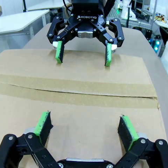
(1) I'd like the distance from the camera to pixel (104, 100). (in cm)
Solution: 17.6
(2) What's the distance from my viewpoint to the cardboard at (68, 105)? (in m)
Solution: 0.168
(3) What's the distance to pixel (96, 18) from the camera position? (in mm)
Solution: 249
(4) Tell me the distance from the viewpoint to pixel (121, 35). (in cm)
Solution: 23.7
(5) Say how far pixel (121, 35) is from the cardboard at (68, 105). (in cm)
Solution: 17.3
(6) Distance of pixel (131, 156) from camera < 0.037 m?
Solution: no
